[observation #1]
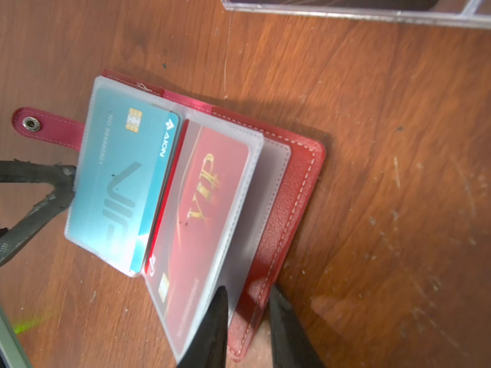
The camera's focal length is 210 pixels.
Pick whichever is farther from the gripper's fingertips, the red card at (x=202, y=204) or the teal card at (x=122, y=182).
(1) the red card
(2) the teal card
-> 2
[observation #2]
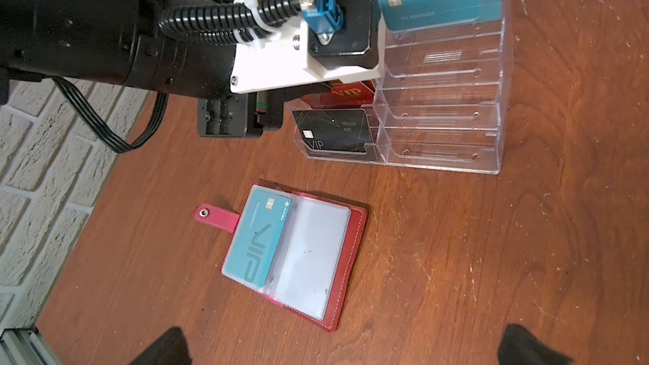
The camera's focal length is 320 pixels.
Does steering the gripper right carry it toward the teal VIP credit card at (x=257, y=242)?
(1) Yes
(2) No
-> 2
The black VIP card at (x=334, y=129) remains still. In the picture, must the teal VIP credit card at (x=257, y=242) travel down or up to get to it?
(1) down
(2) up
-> 2
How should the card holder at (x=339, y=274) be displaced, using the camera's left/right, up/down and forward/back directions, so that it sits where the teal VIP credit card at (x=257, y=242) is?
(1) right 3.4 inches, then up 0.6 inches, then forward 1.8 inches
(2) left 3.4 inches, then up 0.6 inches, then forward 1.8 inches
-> 2
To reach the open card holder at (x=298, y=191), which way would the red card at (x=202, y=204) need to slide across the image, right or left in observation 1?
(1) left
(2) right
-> 2
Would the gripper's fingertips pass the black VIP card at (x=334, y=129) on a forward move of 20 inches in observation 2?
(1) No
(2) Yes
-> 2
